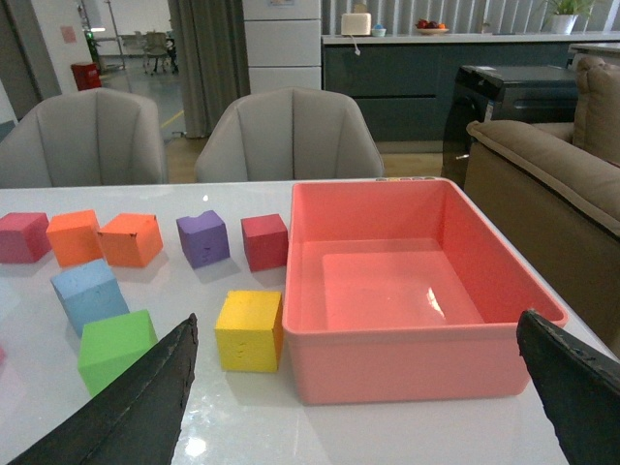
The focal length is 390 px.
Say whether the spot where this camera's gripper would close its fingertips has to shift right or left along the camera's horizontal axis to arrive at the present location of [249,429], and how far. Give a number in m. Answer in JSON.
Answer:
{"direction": "left", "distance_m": 0.065}

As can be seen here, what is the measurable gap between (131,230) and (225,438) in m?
0.347

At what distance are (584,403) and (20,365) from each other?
0.530 m

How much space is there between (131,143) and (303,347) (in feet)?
3.127

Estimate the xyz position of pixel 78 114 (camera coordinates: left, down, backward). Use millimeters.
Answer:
(657, -347, -1082)

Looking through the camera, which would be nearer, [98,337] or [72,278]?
[98,337]

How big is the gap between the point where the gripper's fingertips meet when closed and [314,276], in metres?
0.461

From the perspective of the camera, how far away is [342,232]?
635 millimetres

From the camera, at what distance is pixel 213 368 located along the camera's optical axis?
419mm

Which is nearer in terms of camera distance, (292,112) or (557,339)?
(557,339)

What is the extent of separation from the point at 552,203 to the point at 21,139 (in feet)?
5.044

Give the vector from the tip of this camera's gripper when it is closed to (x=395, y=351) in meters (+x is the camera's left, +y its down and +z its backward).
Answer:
(-0.065, 0.076, -0.231)

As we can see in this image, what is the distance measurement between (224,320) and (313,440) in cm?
14.2

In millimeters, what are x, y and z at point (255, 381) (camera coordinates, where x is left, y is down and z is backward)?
(58, 152, -404)

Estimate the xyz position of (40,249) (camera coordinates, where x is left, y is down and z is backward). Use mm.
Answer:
(436, 20, -615)

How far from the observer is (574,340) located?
0.084 m

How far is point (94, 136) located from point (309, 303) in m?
0.935

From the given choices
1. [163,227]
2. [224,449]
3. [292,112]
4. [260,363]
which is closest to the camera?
[224,449]

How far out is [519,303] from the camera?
39.4 centimetres

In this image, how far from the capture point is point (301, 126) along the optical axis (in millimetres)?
1077

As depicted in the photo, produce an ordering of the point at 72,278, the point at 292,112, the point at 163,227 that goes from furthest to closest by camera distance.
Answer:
the point at 292,112 > the point at 163,227 > the point at 72,278

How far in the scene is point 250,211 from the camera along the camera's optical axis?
0.754 metres

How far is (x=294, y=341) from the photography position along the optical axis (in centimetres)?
32.1

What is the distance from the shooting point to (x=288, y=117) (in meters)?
1.084

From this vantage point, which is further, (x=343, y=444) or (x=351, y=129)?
(x=351, y=129)

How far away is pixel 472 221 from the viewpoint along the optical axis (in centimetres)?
51.4

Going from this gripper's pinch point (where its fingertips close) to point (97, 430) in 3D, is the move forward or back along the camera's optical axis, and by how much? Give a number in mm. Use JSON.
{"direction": "back", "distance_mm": 36}
